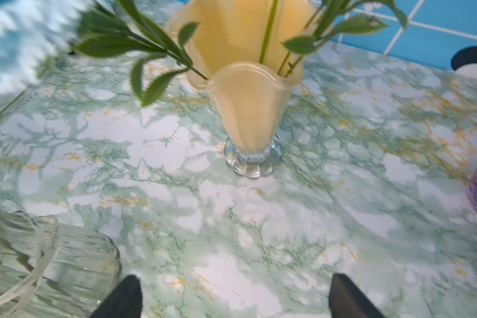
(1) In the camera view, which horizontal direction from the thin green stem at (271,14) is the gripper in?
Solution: Left.
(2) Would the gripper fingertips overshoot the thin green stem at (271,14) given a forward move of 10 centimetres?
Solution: Nope.
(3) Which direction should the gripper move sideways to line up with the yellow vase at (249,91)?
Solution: Right.
